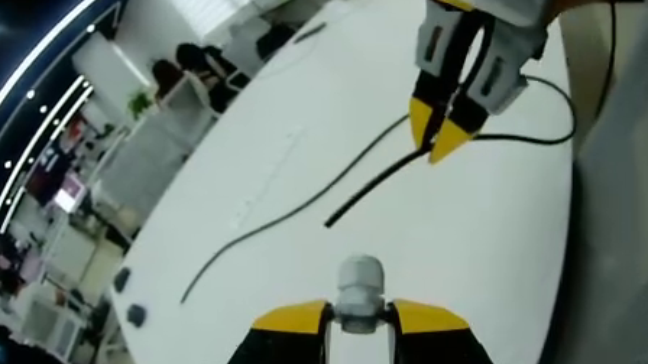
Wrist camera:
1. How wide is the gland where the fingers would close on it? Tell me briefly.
Roughly 0.018 m.
